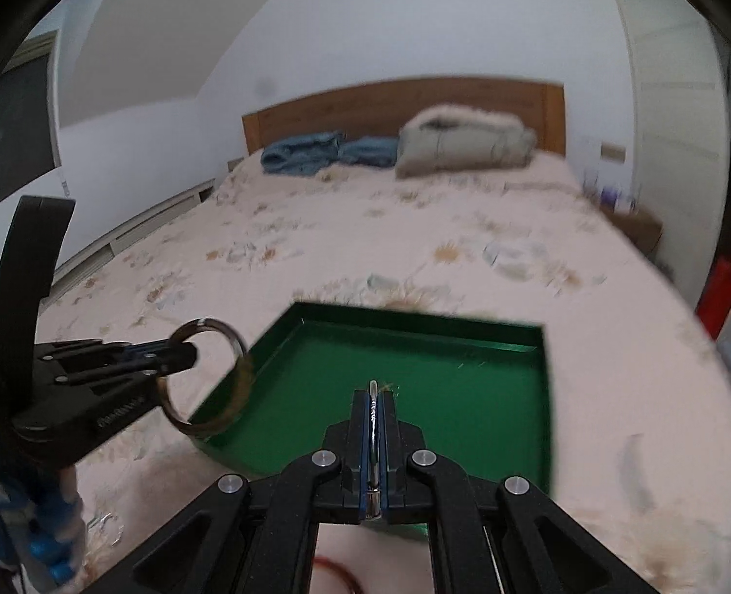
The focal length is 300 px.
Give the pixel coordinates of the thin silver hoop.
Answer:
(373,402)

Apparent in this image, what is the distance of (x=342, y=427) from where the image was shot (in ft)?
0.32

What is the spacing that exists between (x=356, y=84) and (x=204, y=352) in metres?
1.59

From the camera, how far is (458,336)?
0.32 m

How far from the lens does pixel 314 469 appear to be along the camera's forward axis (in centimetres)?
7.0

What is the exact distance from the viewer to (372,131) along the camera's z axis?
1454 mm

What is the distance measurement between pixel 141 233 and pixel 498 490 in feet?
6.89

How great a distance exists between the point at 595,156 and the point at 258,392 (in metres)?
1.81

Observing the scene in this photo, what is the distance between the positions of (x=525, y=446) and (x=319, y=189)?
118.5cm

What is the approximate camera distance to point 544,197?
0.79 m

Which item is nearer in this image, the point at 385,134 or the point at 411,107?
the point at 411,107

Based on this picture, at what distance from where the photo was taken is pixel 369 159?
1.24 metres

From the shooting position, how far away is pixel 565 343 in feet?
0.93

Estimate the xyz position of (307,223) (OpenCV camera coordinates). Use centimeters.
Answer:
(-15.3, -19.6, 76.6)

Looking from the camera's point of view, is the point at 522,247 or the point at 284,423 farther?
the point at 522,247

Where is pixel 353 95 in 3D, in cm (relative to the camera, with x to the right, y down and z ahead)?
(-7.2, -110.8, 137.8)

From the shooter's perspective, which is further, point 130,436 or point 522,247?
point 522,247

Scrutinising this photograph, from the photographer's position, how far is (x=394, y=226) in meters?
0.65
